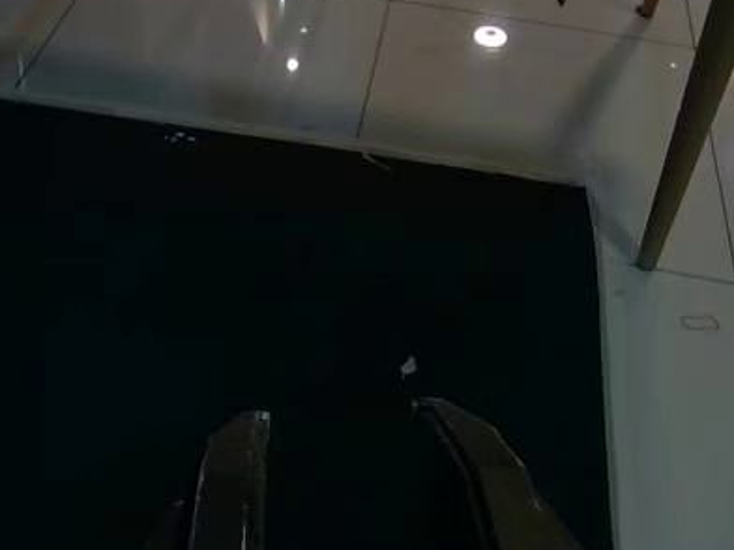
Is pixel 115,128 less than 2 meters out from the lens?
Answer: Yes
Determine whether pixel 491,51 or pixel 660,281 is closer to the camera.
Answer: Pixel 660,281
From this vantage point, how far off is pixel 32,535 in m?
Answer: ~0.732 meters
